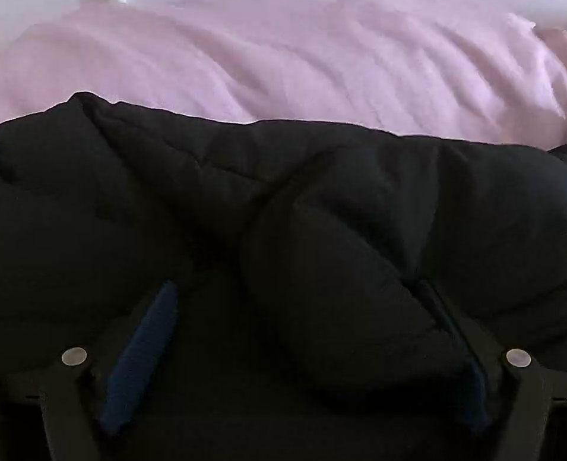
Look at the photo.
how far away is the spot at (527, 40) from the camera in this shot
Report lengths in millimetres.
257 millimetres
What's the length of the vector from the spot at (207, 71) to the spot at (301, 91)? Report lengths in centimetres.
4.8 centimetres
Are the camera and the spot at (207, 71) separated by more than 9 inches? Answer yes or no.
no
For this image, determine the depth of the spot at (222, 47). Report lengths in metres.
0.174 metres
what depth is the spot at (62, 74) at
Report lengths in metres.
0.149 metres
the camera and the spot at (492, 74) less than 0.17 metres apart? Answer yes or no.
no
